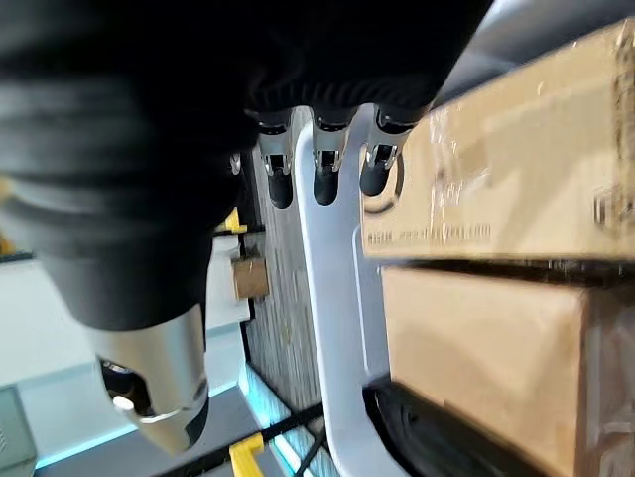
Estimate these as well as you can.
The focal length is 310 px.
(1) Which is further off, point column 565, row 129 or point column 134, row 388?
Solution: Point column 565, row 129
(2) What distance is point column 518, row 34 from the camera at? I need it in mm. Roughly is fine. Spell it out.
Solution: Two hundred twelve millimetres
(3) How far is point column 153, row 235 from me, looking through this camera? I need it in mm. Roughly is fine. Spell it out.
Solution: Sixty-two millimetres
